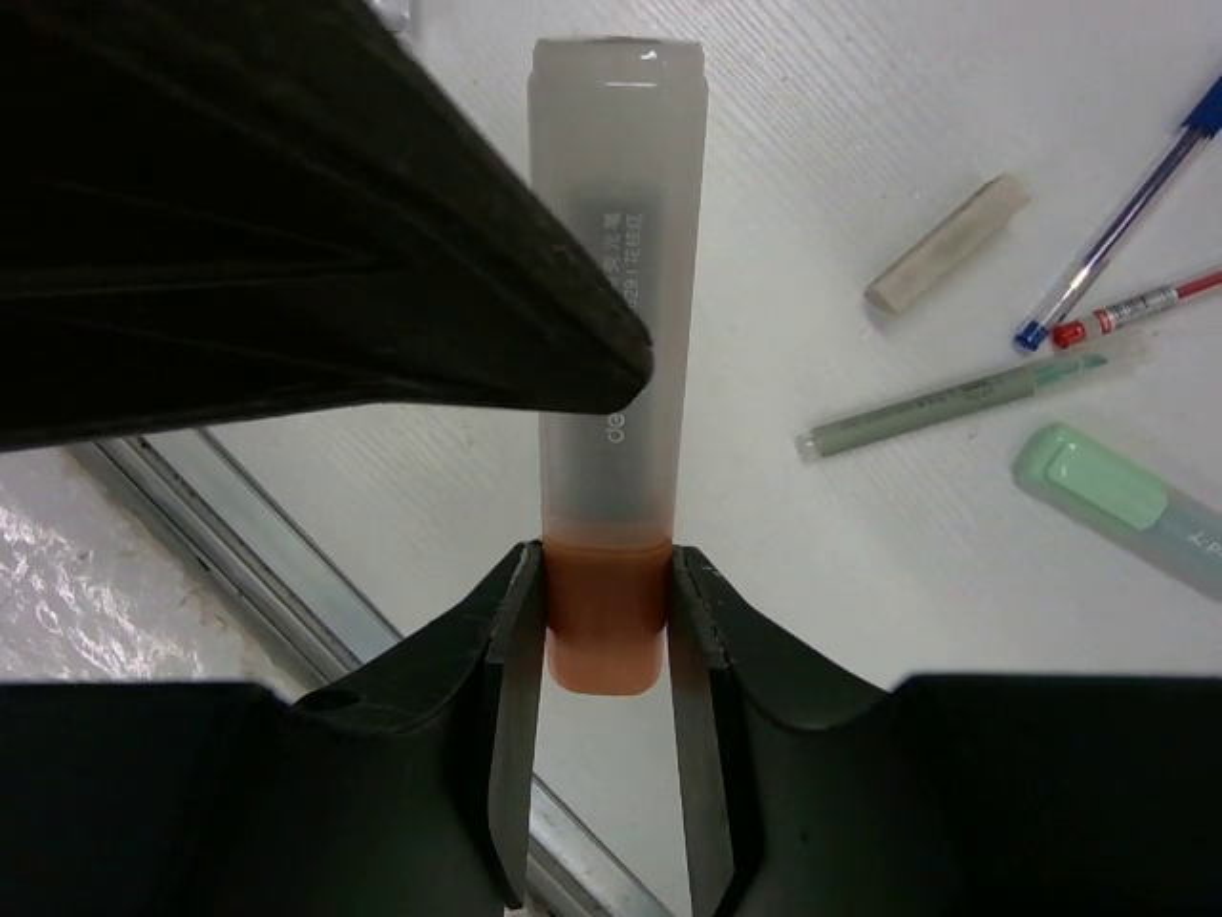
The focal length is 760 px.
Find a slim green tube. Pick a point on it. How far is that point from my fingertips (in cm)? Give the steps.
Where the fingertips would meet: pixel (604, 560), depth ≈ 14.9 cm
Slim green tube: pixel (995, 390), depth ≈ 26.5 cm
Forward = object depth − fingertip depth = 26.5 − 14.9 = 11.6 cm
Right of the fingertips ≈ 13.9 cm
Down from the fingertips ≈ -4.4 cm
Straight-line distance = √(forward² + right² + down²) = √(11.6² + 13.9² + (-4.4)²) = 18.6 cm
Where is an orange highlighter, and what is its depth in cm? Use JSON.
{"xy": [617, 104], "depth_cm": 9.6}
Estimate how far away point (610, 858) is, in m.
0.320
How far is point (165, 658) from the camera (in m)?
0.326
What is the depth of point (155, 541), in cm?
31.7
